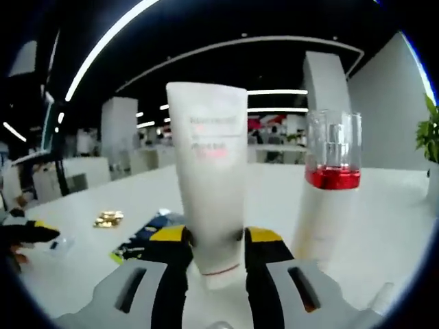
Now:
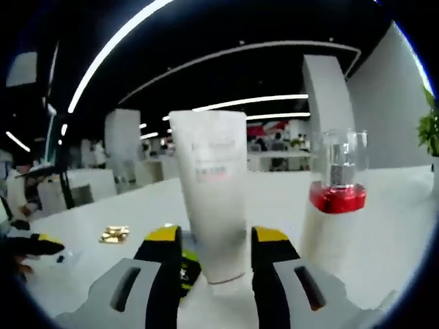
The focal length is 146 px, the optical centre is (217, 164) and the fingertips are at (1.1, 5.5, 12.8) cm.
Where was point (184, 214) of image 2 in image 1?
[179, 197]
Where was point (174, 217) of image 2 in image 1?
[168, 203]
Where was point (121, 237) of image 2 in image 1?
[115, 221]
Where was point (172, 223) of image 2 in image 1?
[167, 208]
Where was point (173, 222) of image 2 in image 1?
[168, 207]
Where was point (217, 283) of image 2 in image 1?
[210, 274]
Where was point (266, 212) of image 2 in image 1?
[261, 202]
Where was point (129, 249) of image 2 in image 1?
[123, 233]
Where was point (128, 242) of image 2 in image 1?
[122, 227]
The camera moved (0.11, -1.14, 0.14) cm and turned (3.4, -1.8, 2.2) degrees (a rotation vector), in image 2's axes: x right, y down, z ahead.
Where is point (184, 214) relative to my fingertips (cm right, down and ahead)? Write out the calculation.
In image 1: (179, 197)
Lens distortion: small
Without the rotation = (179, 197) rotated by (-3.4, 1.8, -2.2) degrees = (185, 207)
Shift in y = 207 - 214 = -7 px, too small to triangulate
Depth ≈ 36.0 cm
Right of the camera ≈ -8.6 cm
Down from the camera ≈ 13.4 cm
Offset = (right, down, depth) - fingertips = (-8.6, 13.4, 36.0) - (1.1, 5.5, 12.8) = (-9.7, 7.9, 23.2) cm
If I closed now, would that point be between the fingertips? no
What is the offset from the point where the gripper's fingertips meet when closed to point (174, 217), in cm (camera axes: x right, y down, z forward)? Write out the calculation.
In image 1: (168, 203)
Lens distortion: small
Without the rotation = (168, 203) rotated by (-3.4, 1.8, -2.2) degrees = (174, 214)
Shift in y = 214 - 217 = -3 px, too small to triangulate
Depth ≈ 34.6 cm
Right of the camera ≈ -11.1 cm
Down from the camera ≈ 13.8 cm
Offset = (right, down, depth) - fingertips = (-11.1, 13.8, 34.6) - (1.1, 5.5, 12.8) = (-12.2, 8.3, 21.8) cm
If I closed now, would that point be between the fingertips? no
